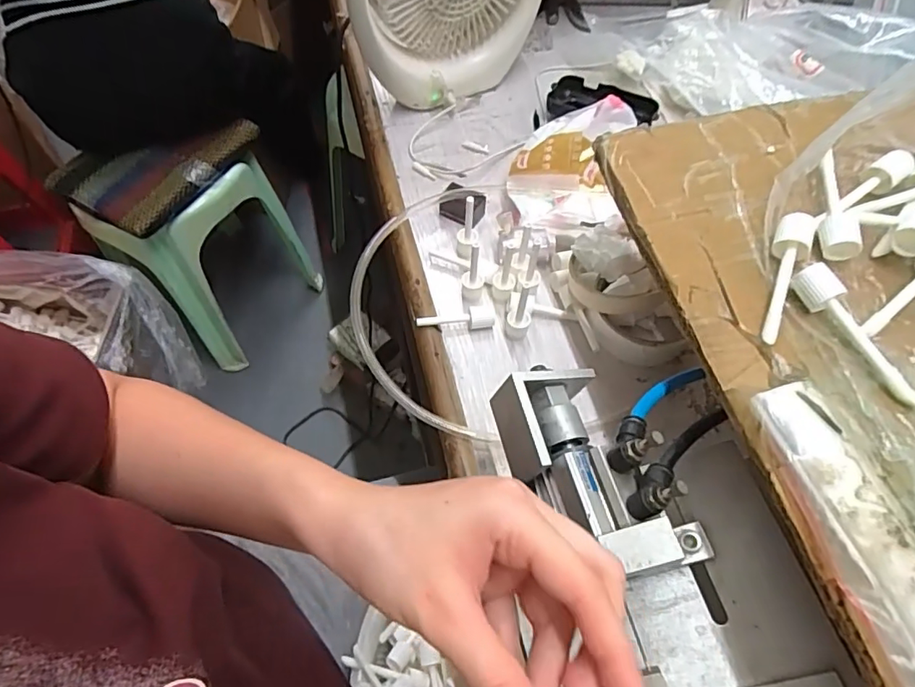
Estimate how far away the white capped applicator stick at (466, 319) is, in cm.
45.2
